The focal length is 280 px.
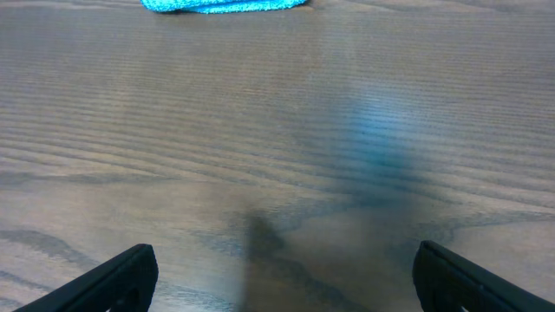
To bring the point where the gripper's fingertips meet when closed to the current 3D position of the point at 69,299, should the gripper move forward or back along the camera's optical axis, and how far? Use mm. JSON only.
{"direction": "back", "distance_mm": 36}

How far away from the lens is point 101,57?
263 millimetres

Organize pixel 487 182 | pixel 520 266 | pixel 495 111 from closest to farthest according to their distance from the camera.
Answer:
pixel 520 266 < pixel 487 182 < pixel 495 111

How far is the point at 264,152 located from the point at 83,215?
0.133m

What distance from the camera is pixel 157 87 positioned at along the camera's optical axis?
0.240 meters

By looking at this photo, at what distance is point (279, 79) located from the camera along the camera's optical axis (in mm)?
231

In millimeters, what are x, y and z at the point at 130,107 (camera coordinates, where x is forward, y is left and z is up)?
(233, 124, 41)

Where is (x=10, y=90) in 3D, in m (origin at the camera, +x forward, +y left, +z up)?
(0.255, 0.246, 0.060)

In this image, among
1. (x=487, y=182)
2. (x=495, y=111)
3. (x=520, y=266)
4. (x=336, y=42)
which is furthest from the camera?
(x=336, y=42)

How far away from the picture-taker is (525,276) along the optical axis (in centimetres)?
15.4

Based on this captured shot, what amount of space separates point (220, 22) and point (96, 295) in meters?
0.260

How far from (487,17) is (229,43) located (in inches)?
8.92

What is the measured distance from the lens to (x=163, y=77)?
245 mm

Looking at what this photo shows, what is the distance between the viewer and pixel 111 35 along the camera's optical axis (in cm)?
27.7

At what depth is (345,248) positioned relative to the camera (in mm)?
169

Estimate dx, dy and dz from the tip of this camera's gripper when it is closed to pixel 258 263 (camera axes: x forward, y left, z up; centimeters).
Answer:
(7.4, 1.2, -3.0)

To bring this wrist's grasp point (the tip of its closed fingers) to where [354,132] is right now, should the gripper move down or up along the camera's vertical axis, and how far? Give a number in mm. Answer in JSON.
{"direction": "up", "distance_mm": 51}

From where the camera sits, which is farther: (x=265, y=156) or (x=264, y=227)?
(x=265, y=156)

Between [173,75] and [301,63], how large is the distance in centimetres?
11.1

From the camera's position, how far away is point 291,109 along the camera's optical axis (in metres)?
0.217

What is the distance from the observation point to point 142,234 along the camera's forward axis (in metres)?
0.184

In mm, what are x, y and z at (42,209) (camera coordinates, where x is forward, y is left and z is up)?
(199, 169, -38)

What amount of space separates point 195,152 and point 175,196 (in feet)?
0.113

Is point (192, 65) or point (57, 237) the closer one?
point (57, 237)

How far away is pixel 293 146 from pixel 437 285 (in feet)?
0.440

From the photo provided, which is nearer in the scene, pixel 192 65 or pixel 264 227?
pixel 264 227

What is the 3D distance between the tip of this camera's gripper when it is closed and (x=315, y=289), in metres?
0.081
